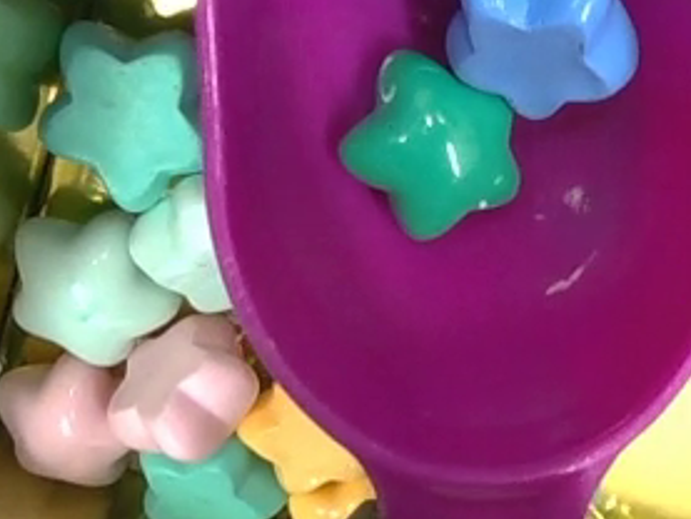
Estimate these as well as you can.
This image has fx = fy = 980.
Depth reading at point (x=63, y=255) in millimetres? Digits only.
143

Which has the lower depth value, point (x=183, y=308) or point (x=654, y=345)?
point (x=654, y=345)

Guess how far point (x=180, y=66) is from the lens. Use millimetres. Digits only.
131

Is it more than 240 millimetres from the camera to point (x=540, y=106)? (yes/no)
No

